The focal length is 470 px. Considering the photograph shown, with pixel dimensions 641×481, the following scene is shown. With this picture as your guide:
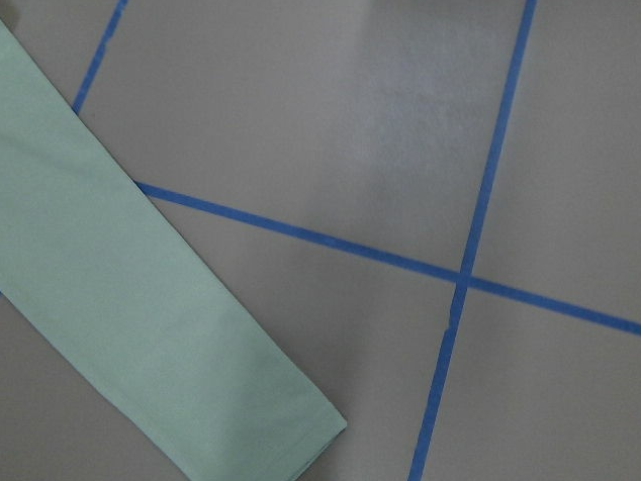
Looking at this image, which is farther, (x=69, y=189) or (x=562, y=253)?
(x=69, y=189)

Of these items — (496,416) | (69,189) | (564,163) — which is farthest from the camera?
(69,189)

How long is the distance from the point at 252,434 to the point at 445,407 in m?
0.160

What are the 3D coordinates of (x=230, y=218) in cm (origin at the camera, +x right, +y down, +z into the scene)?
(-8.3, -2.0, 42.7)

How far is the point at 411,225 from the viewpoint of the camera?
414mm

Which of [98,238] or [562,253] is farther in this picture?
[98,238]

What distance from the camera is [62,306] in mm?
420

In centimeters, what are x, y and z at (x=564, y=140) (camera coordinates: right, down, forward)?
(22.1, -9.0, 42.1)

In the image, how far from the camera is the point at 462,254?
406mm

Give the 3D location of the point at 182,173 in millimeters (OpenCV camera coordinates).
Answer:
(-129, -63, 439)

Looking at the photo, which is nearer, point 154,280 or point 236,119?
point 154,280

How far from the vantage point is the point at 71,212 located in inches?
17.25

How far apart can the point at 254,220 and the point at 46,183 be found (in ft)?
0.675

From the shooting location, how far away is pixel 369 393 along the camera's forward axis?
388 mm

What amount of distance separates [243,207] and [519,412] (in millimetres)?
291

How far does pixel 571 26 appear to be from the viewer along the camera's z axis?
1.454 feet

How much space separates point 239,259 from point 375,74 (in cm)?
21.8

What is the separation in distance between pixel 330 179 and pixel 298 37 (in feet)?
0.494

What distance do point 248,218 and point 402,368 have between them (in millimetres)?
188

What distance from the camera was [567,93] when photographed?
430 mm

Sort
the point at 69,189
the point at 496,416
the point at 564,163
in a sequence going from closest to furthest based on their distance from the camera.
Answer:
the point at 496,416 < the point at 564,163 < the point at 69,189

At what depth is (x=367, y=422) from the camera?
0.383 m

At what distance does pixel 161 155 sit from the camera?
0.444 meters
